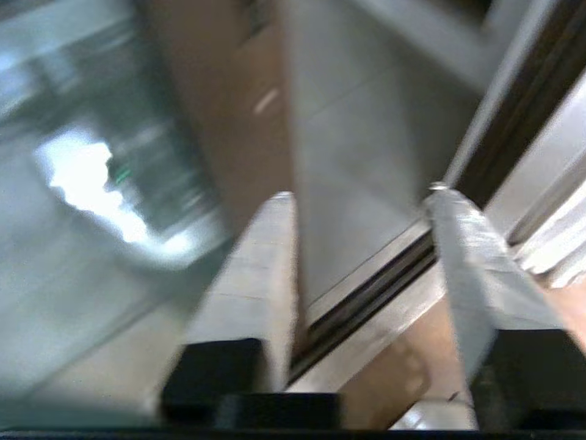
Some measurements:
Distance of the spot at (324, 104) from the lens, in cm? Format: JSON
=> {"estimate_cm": 171.8}
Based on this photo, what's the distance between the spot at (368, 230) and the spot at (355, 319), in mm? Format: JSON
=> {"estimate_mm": 343}
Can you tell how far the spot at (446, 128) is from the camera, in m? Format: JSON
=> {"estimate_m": 1.618}
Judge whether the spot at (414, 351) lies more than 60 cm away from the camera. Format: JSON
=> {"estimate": true}
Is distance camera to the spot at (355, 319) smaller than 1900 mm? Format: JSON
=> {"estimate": true}
